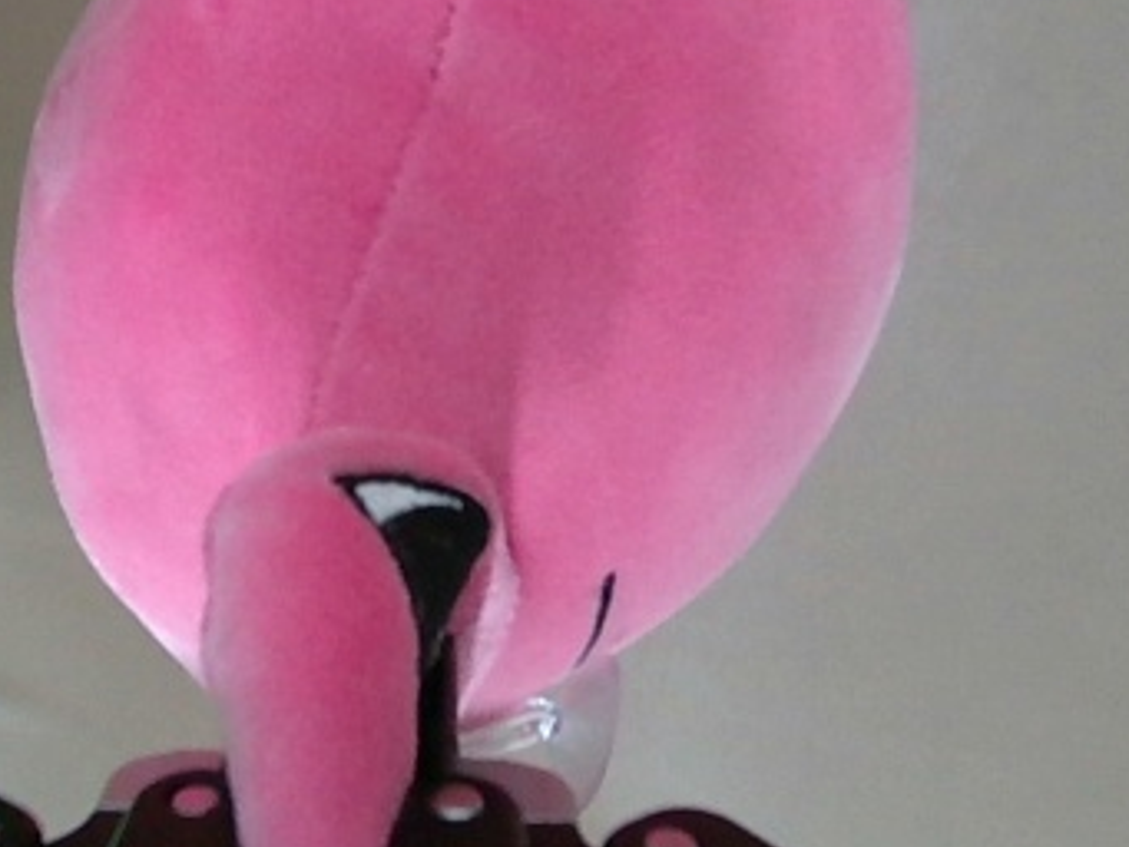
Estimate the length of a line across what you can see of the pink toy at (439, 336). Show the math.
True size ≈ 11.7 cm
Endpoints: (65, 57), (736, 558)
Size in the image = √((736 - 65)² + (558 - 57)²) = 837 px
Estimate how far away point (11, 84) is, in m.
0.585
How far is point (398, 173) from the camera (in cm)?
15.0
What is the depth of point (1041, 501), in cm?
56.0
